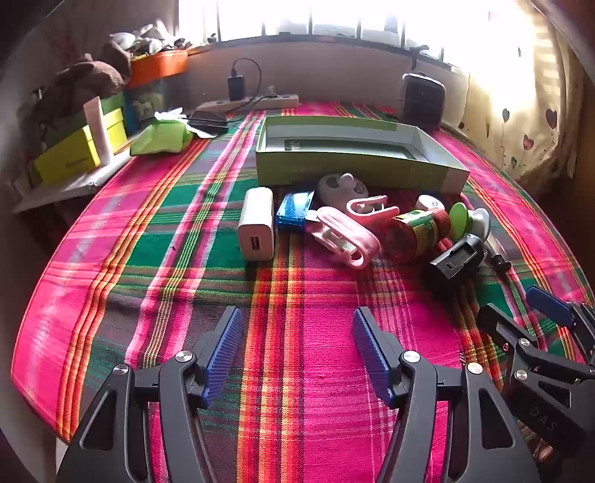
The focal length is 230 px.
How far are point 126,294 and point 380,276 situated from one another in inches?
7.02

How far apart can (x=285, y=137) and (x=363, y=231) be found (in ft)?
0.76

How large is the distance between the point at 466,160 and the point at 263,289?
0.43 meters

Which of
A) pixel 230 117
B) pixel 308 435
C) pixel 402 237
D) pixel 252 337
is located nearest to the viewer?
pixel 308 435

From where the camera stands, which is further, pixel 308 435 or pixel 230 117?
pixel 230 117

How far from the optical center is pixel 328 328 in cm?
12.0

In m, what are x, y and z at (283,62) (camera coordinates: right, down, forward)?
(-0.038, -0.551, 0.492)

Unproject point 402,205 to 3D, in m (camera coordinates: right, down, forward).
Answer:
(0.101, -0.045, 0.199)

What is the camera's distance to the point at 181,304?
0.13 m

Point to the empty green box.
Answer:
[357, 175]

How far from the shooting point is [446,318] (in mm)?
120

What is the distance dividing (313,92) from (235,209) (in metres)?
0.58

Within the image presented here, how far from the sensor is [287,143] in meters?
0.29

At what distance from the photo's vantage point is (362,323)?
9.9cm

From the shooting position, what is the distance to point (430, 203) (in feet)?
0.57

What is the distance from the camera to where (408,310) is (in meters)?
0.12

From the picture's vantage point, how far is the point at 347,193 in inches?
7.12

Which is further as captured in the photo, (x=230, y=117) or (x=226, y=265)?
(x=230, y=117)
